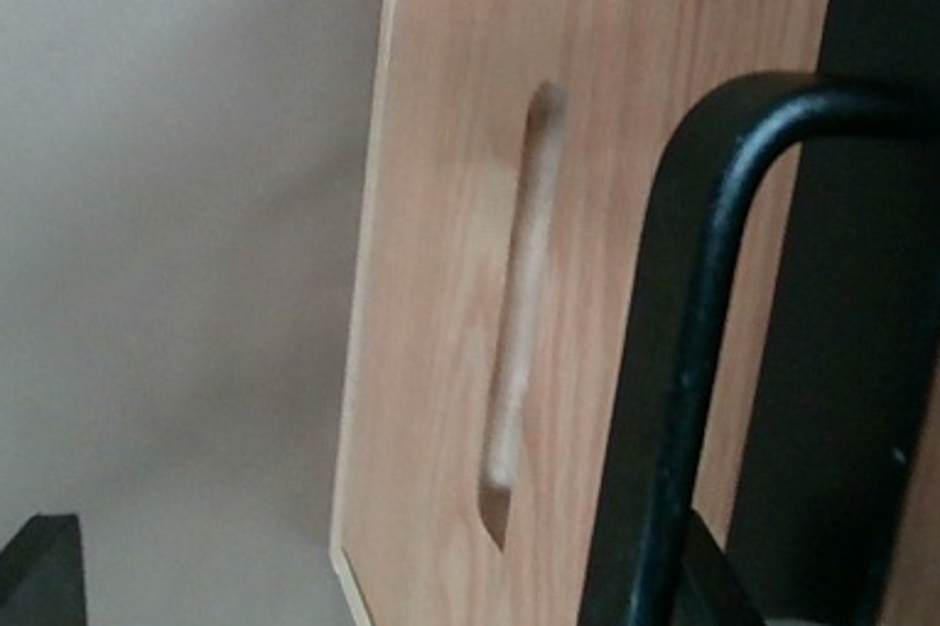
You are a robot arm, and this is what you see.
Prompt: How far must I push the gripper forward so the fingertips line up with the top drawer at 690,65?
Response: 2.5 cm along the approach axis.

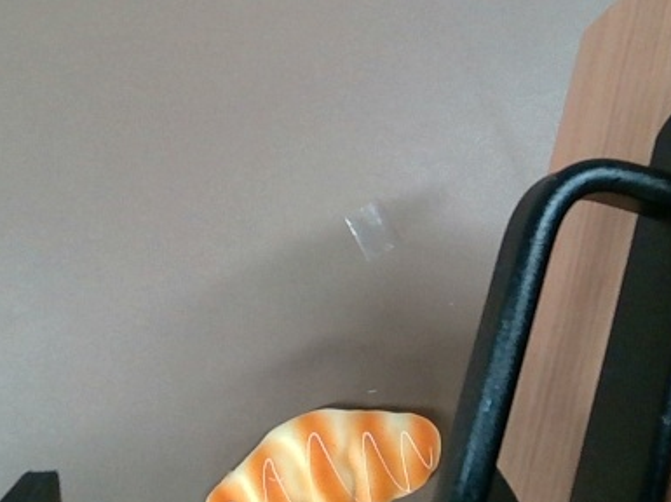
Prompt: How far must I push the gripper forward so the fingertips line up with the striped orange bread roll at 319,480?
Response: 18.2 cm along the approach axis.

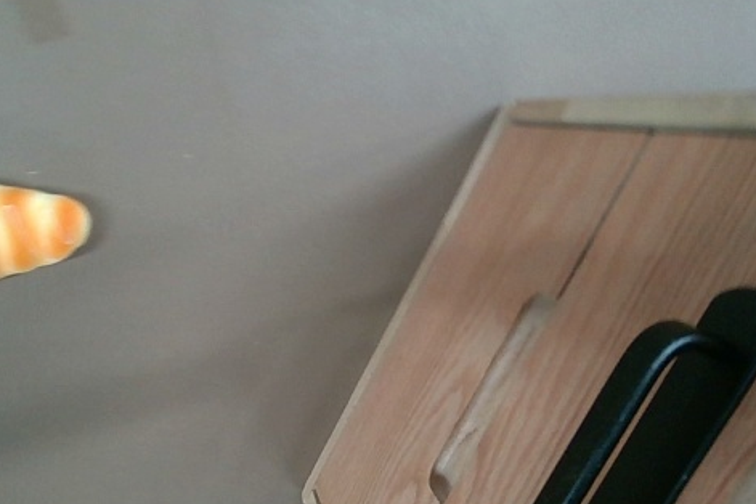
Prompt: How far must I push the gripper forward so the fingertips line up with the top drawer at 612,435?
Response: 4.4 cm along the approach axis.

